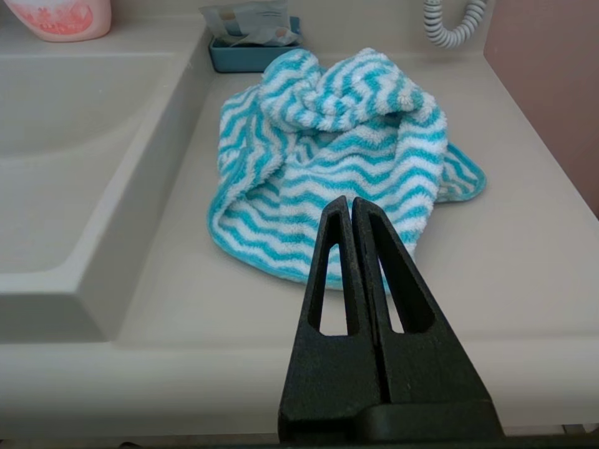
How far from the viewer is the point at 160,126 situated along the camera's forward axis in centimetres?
36.0

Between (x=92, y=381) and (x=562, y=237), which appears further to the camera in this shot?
(x=562, y=237)

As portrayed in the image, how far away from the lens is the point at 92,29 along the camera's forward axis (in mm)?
460

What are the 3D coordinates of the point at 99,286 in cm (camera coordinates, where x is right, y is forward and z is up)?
(-12.3, 25.7, -3.8)

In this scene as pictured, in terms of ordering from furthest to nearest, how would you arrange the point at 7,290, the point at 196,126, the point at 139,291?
the point at 196,126
the point at 139,291
the point at 7,290

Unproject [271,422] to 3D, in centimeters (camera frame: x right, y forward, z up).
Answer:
(-1.7, 25.2, -12.3)

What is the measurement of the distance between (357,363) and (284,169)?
27.8cm

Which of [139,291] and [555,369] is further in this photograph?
[139,291]

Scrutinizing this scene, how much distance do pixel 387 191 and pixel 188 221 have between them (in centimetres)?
16.6

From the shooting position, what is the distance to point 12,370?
25.3 centimetres

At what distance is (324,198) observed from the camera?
312 millimetres

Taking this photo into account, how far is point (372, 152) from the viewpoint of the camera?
324mm

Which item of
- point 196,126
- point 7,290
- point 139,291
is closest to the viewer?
point 7,290

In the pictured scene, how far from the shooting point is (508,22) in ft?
1.576

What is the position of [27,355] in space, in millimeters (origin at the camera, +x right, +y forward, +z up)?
(-166, 257, -80)

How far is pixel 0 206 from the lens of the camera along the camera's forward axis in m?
0.450

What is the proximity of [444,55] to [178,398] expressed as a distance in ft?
1.588

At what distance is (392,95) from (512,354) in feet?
0.647

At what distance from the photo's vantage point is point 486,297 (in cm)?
27.5

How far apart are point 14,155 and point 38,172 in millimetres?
50

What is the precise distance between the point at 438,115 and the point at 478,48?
10.68 inches

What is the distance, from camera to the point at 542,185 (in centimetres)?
34.3

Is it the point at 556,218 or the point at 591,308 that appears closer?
the point at 591,308
